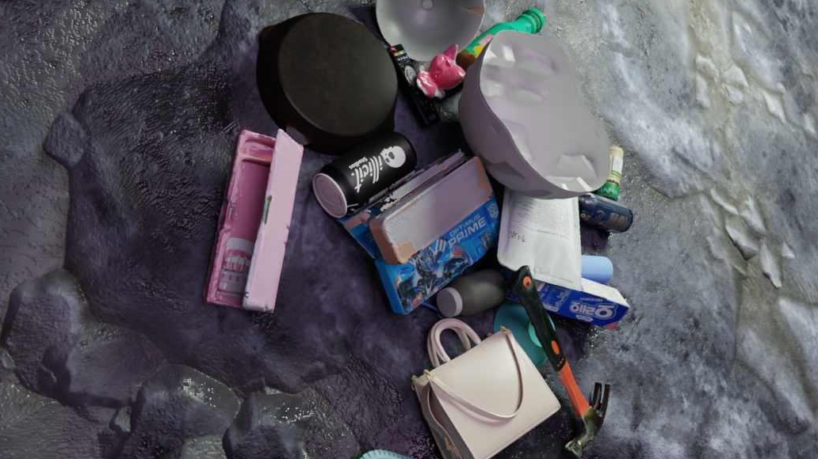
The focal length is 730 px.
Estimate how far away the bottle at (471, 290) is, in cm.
110.7
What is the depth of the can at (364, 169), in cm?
105.6
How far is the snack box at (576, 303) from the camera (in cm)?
119.1
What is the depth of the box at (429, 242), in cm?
109.6
